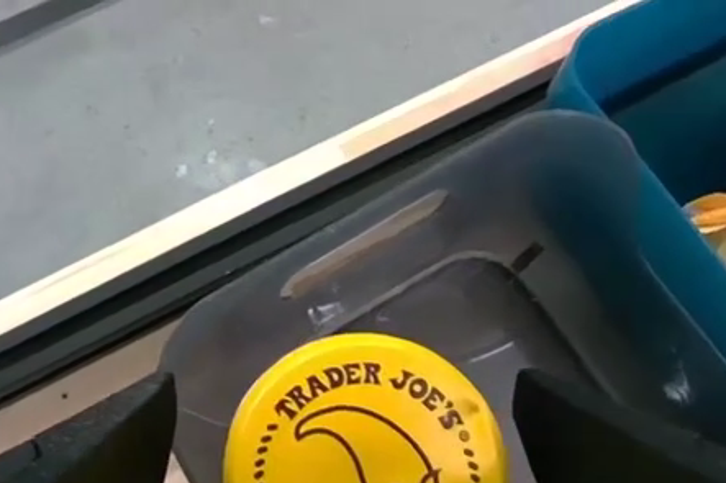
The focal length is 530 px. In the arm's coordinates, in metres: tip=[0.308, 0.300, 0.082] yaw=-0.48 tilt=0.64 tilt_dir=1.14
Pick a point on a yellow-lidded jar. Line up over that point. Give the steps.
Yellow-lidded jar: at (367, 467)
Spot straight below the gripper: (347, 392)
Gap right in the picture ≈ 0.002 m
Gap up in the picture ≈ -0.015 m
Picture right, in the arm's axes = (cos(yaw), sin(yaw)) = (cos(-0.48), sin(-0.48)) = (0.887, -0.462)
Picture up, in the arm's axes = (-sin(yaw), cos(yaw)) = (0.462, 0.887)
Move = gap right * picture right + gap up * picture up = 0.002 * (0.887, -0.462) + (-0.015) * (0.462, 0.887) = (-0.005, -0.014) m
Goal = tip + move = (0.308, 0.300) + (-0.005, -0.014) = (0.303, 0.286) m
Length of the move = sqrt((-0.005)^2 + (-0.014)^2) = 0.015 m
Lined up before the move (within 0.02 m)? 0.015 < 0.02, so yes
